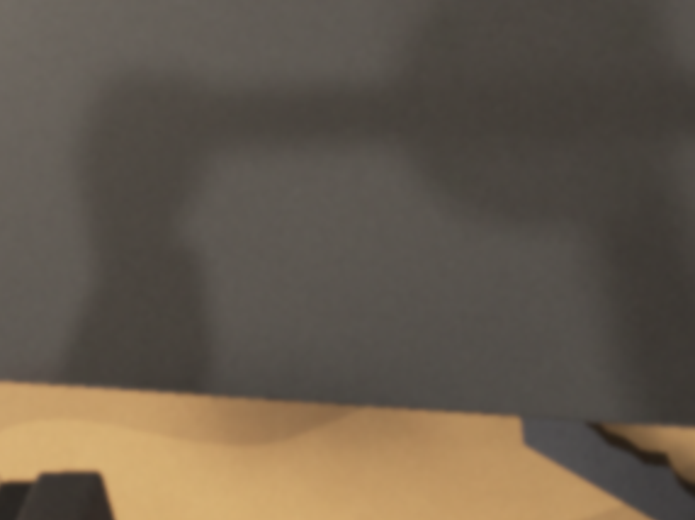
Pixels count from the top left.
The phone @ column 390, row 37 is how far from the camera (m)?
0.098 meters
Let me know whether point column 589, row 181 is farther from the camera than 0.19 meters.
no
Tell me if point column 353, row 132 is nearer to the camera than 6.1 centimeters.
no
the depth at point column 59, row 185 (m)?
0.110 meters
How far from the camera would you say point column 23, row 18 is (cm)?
10.0 centimeters
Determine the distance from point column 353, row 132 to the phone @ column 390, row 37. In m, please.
0.010 meters
